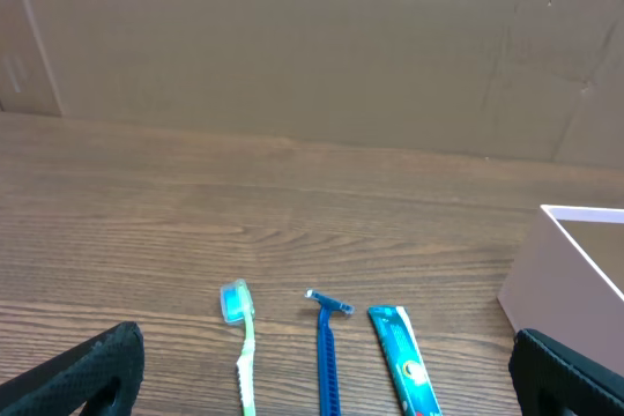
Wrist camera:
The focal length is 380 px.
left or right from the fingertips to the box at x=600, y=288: Right.
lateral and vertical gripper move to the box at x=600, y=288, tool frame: 171 mm right / 76 mm down.
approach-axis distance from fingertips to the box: 118 mm.
